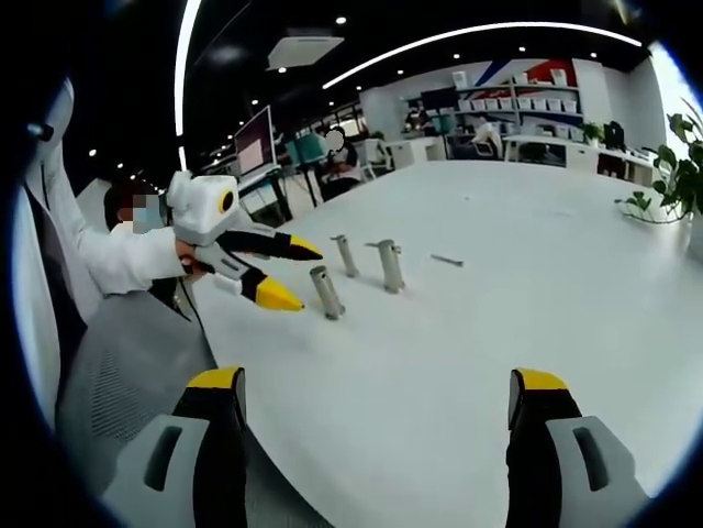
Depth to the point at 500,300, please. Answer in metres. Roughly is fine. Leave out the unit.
0.22
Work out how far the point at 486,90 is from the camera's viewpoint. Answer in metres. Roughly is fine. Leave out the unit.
3.32
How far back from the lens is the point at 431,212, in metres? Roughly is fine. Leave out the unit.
0.48
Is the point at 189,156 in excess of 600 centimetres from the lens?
nope
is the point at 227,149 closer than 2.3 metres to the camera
nope
